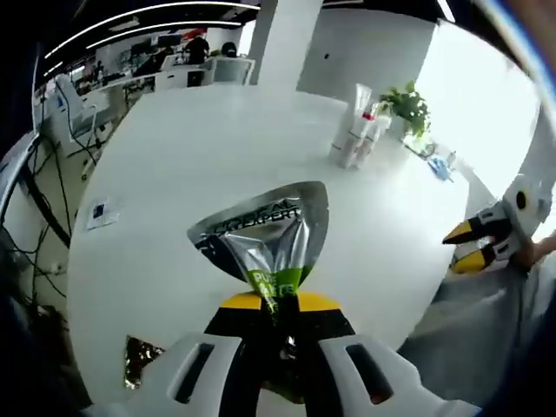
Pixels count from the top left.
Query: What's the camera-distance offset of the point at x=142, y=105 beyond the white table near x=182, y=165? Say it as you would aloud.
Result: Twenty centimetres.
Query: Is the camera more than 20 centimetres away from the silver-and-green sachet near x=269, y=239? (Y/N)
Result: N.
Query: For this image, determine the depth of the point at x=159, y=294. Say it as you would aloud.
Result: Fourteen centimetres.
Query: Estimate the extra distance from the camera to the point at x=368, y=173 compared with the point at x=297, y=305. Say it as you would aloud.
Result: Thirty-two centimetres.
